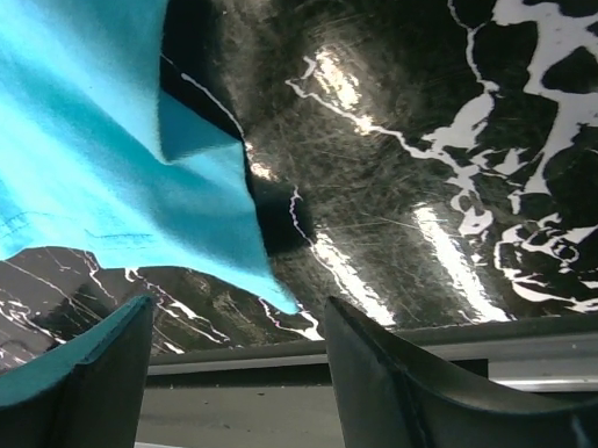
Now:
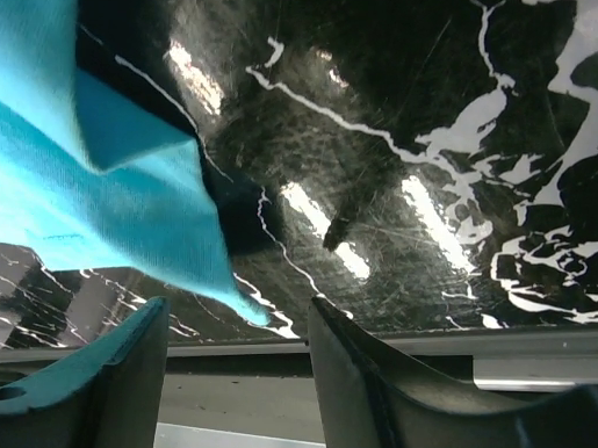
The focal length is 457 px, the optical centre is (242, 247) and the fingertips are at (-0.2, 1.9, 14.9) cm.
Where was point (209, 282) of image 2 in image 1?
[246, 268]
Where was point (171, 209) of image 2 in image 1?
[216, 205]
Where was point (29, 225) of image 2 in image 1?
[89, 226]
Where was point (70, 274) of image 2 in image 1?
[117, 276]
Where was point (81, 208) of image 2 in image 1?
[143, 200]
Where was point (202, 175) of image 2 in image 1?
[245, 175]
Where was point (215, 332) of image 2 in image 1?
[245, 337]
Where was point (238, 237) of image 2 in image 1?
[272, 235]
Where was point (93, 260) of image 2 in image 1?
[141, 259]
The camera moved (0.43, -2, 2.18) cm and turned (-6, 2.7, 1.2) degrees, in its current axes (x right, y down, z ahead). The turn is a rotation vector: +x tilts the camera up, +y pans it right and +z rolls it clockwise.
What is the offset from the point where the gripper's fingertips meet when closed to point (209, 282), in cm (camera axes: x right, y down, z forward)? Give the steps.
Match in image 1: (246, 268)
Lens distortion: small
Corrected for the turn = (246, 268) rotated by (6, -2.7, -1.2) degrees = (224, 220)
Disparity in y = 220 - 282 = -62 px
Pixels from centre = 220 - 247 = -27 px
Depth = (focal length × move down - pixels from centre × move ahead) / disparity = (457 × (-2) - (-27) × 2.18) / (-62) = (-914 - (-58.86)) / (-62) = -855.14 / (-62) = 13.8 cm
Right of the camera = (x - centre x) × depth / focal length = (209 - 242) × 13.8 / 457 = -1.0 cm
Down from the camera = (y - centre y) × depth / focal length = (282 - 247) × 13.8 / 457 = 1.1 cm
From the fingertips = (right, down, depth) - fingertips = (-1.0, 1.1, 13.8) - (-0.2, 1.9, 14.9) = (-0.8, -0.8, -1.1) cm
If I closed now, would that point be between the fingertips? maybe
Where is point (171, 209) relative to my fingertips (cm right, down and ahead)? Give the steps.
Match in image 1: (216, 205)
Lens distortion: small
Corrected for the turn = (216, 205) rotated by (6, -2.7, -1.2) degrees = (192, 157)
Disparity in y = 157 - 209 = -52 px
Pixels from centre = 157 - 247 = -90 px
Depth = (focal length × move down - pixels from centre × move ahead) / disparity = (457 × (-2) - (-90) × 2.18) / (-52) = (-914 - (-196.2)) / (-52) = -717.8 / (-52) = 13.8 cm
Right of the camera = (x - centre x) × depth / focal length = (171 - 242) × 13.8 / 457 = -2.1 cm
Down from the camera = (y - centre y) × depth / focal length = (209 - 247) × 13.8 / 457 = -1.1 cm
From the fingertips = (right, down, depth) - fingertips = (-2.1, -1.1, 13.8) - (-0.2, 1.9, 14.9) = (-1.9, -3.0, -1.1) cm
If I closed now, would that point be between the fingertips? no
